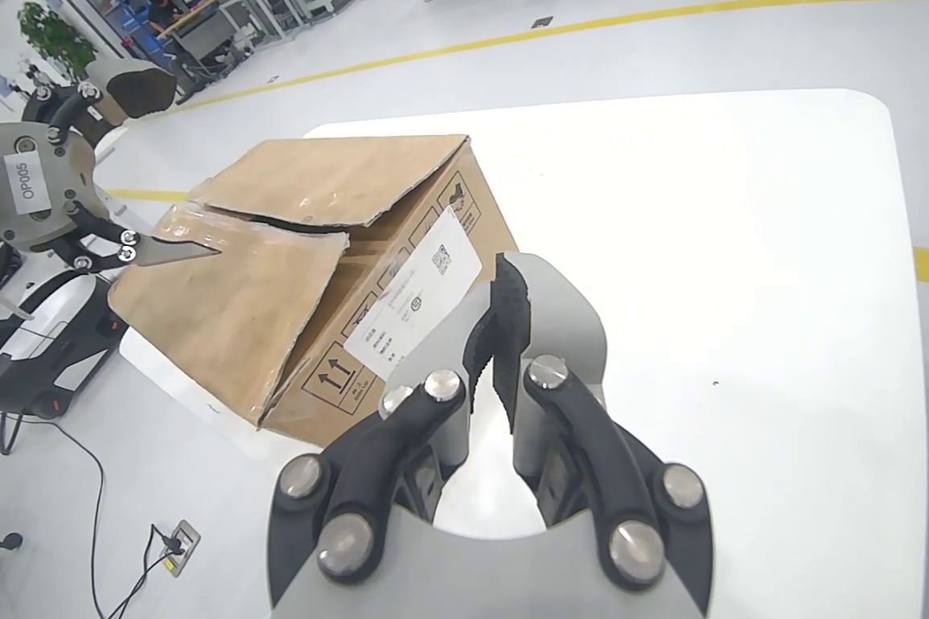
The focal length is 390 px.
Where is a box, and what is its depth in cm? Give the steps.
Location: (326, 235)
Edge pixels: (204, 387), (425, 137)
Apparent span = sqrt((425 - 204)^2 + (387 - 137)^2) = 334 px
Real span ≈ 23.5 cm
Distance = focal length * real span / apparent span = 390 * 23.5 / 334 = 27.4 cm
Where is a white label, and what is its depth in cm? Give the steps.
Location: (434, 279)
Edge pixels: (367, 365), (466, 236)
Apparent span = sqrt((466 - 367)^2 + (365 - 236)^2) = 163 px
Real span ≈ 12.5 cm
Distance = focal length * real span / apparent span = 390 * 12.5 / 163 = 29.9 cm
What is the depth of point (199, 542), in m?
1.039
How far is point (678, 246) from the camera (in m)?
0.368
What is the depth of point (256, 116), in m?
2.977
